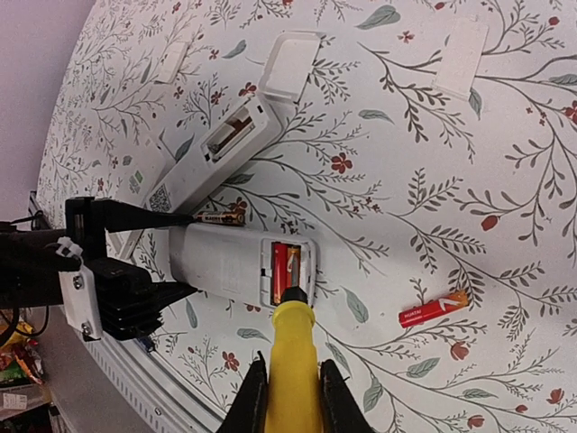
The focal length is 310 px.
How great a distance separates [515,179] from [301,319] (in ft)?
0.473

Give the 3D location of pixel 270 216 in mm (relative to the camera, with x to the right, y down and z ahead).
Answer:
(-14, 1, 225)

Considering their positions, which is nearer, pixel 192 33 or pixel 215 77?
pixel 215 77

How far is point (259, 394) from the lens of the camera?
7.0 cm

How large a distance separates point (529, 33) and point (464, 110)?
79mm

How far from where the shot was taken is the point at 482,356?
14.9cm

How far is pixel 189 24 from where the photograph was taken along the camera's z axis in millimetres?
286

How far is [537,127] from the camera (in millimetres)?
138

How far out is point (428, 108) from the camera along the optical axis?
0.172 meters

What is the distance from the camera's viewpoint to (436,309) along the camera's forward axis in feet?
0.518

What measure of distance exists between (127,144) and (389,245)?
0.310 m

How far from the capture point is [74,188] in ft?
1.334

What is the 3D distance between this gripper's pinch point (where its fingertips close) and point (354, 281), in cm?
10.8

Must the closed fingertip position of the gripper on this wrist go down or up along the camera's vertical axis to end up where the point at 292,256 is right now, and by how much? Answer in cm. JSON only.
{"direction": "up", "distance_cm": 2.6}

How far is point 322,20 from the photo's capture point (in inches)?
8.23

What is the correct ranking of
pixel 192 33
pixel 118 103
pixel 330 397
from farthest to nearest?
pixel 118 103 > pixel 192 33 > pixel 330 397

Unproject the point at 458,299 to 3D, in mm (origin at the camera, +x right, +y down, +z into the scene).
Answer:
(95, 48, 152)

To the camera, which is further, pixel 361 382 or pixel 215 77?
pixel 215 77

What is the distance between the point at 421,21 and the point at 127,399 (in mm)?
517

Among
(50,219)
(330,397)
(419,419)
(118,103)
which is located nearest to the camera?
(330,397)

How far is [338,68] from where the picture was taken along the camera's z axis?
0.202 metres

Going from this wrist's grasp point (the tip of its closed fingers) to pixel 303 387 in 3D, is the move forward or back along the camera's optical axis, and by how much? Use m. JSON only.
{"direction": "back", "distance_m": 0.017}

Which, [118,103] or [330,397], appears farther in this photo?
[118,103]

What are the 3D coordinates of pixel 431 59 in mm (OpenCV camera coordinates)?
(93, -101, 170)

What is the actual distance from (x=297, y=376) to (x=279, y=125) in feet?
0.580

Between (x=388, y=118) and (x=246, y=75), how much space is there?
128 millimetres

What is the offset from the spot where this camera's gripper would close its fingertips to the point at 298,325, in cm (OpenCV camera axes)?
(0.2, -1.1, 1.8)
